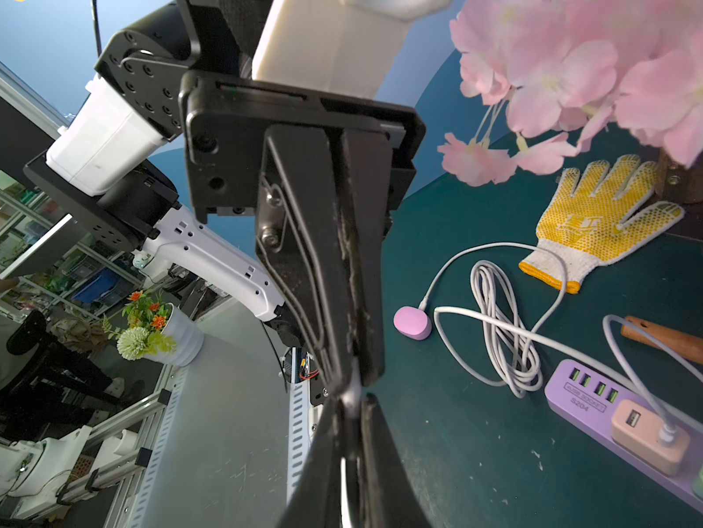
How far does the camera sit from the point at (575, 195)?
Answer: It's about 465mm away.
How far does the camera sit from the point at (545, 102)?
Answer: It's about 142mm away.
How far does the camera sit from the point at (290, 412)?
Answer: It's about 528mm away.
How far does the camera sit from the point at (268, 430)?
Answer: It's about 534mm away.
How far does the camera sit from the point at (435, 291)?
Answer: It's about 513mm away.
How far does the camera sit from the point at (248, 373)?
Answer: It's about 653mm away.
